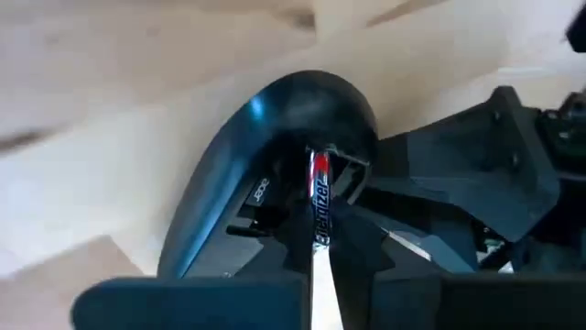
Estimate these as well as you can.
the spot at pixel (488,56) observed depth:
0.14 meters
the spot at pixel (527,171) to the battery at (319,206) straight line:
0.07 meters
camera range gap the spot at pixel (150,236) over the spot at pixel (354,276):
0.05 meters
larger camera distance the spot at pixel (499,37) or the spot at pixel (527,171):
the spot at pixel (499,37)
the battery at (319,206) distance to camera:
0.10 meters
